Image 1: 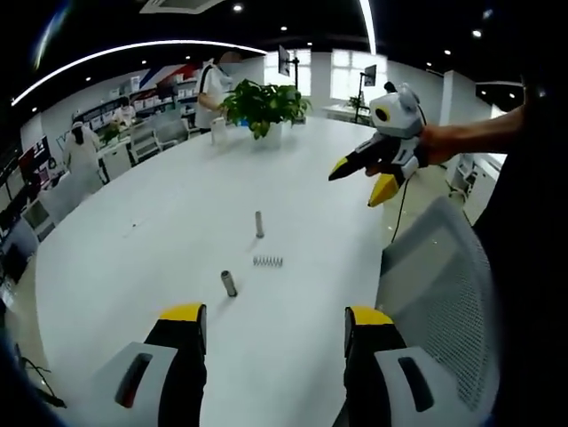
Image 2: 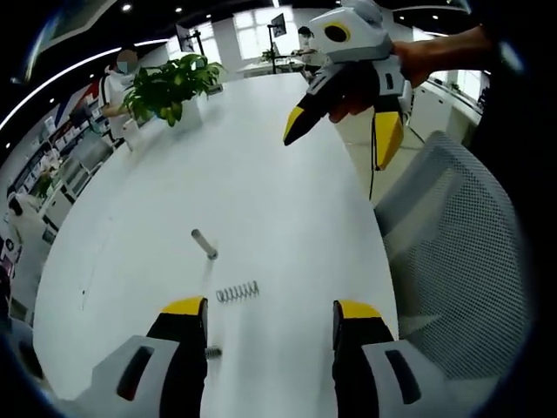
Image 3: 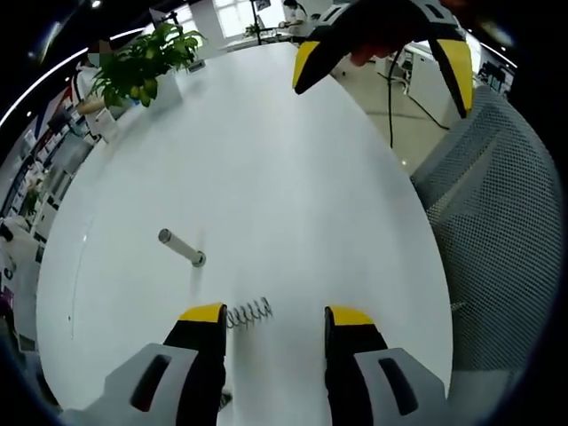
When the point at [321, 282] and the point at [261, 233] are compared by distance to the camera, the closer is the point at [321, 282].
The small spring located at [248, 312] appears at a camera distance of 14.3 cm.
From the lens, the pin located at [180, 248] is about 14.2 cm away.
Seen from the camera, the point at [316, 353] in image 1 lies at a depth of 20.4 cm.
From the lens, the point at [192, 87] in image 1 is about 415.0 cm away.
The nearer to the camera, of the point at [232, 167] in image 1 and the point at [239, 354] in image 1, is the point at [239, 354] in image 1.
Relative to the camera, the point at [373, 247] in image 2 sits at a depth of 22.5 cm.
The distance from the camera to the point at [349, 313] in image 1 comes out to 9.2 cm.
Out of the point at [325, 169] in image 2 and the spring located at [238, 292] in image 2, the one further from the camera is the point at [325, 169] in image 2.
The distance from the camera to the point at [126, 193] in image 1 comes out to 56.2 cm.
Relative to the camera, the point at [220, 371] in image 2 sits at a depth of 15.1 cm.
